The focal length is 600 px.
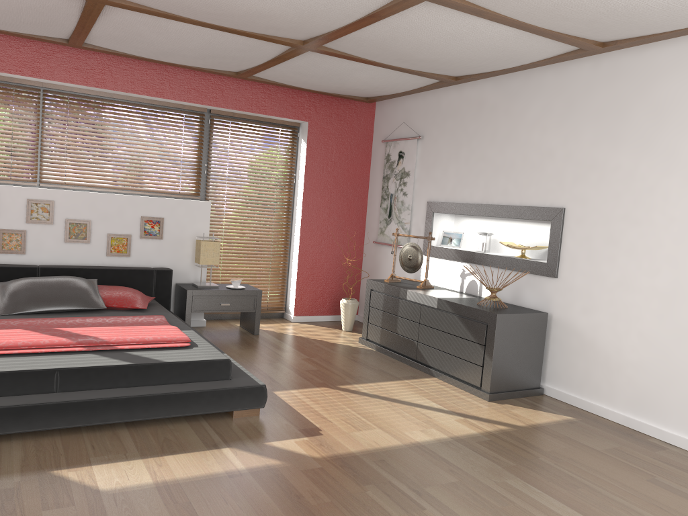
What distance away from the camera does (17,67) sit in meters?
4.84

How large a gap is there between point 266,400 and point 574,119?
9.44ft

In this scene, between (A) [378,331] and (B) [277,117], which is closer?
(A) [378,331]

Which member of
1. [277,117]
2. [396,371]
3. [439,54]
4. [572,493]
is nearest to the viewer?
[572,493]

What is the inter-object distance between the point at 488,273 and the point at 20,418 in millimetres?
3518

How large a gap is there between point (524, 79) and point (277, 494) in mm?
3631

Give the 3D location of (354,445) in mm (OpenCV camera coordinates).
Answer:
(55, 987, 3143)

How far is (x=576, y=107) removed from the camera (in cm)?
423

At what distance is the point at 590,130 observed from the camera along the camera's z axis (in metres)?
4.12

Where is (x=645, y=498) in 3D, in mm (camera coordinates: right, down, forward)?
(1413, 1127, 2794)

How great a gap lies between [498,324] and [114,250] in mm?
3347

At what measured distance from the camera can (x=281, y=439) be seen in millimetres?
3134

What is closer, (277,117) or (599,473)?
(599,473)

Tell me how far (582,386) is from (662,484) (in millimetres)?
1178

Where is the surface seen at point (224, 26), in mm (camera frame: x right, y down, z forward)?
(-787, -1528, 3934)

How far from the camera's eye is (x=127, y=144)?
5547 millimetres

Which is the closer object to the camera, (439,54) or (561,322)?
(439,54)

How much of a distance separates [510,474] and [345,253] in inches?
153

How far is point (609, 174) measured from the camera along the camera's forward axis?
398 centimetres

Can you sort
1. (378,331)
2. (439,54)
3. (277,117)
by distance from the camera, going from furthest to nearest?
1. (277,117)
2. (378,331)
3. (439,54)

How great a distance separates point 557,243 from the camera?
4.32m

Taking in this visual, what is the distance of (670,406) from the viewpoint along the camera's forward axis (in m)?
3.58

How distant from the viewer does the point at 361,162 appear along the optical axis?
257 inches
